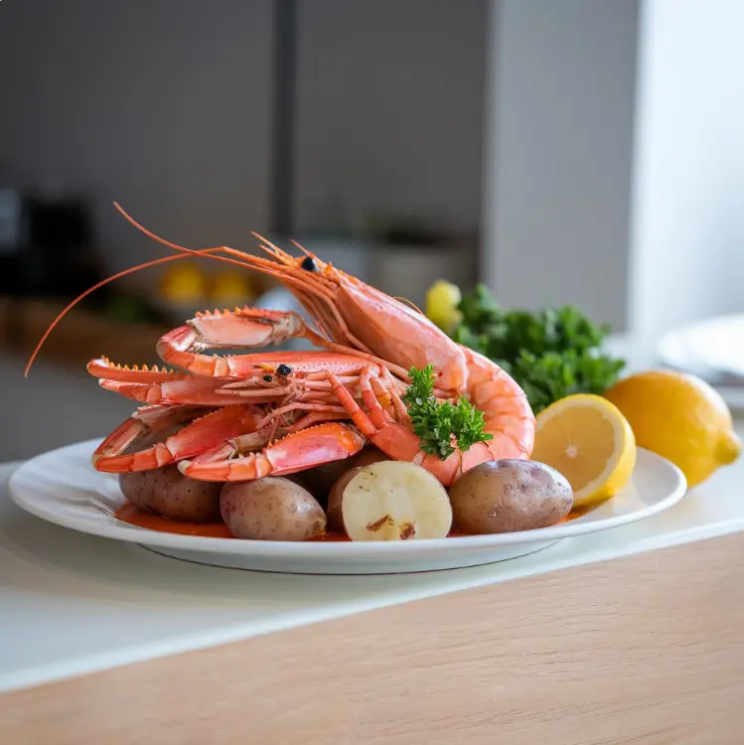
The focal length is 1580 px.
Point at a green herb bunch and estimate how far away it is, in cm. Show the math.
Pixel: (538, 347)
Endpoints: (459, 309), (616, 378)
Span in the image = sqrt((616 - 459)^2 + (378 - 309)^2) = 171 px
Actual span ≈ 10.1 cm
Distance = focal length * actual span / span in the image = 1580 * 10.1 / 171 = 93.3 cm
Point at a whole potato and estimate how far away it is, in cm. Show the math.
Pixel: (510, 497)
Endpoints: (452, 502), (572, 492)
Span in the image = sqrt((572 - 452)^2 + (502 - 492)^2) = 120 px
Actual span ≈ 4.9 cm
Distance = focal length * actual span / span in the image = 1580 * 4.9 / 120 = 64.5 cm
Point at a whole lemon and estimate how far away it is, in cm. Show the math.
Pixel: (678, 420)
Endpoints: (622, 379), (733, 461)
Span in the image = sqrt((733 - 622)^2 + (461 - 379)^2) = 138 px
Actual span ≈ 7.0 cm
Distance = focal length * actual span / span in the image = 1580 * 7.0 / 138 = 80.1 cm
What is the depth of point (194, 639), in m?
0.575
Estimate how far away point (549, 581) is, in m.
0.647
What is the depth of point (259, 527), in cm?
62.8
